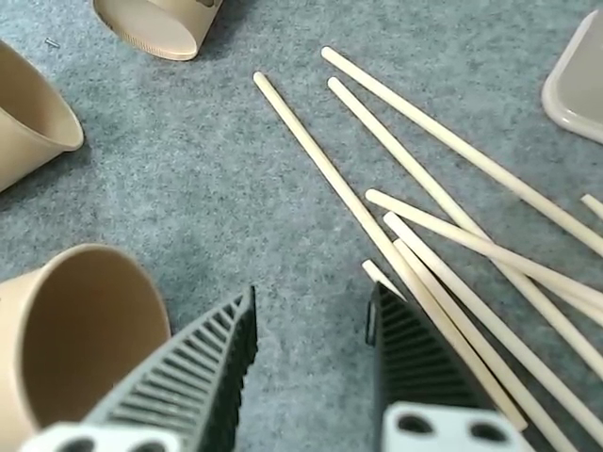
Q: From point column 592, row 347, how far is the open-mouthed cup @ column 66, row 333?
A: about 20 cm
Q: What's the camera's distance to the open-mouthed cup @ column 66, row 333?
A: about 17 cm
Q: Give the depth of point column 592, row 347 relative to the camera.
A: about 16 cm
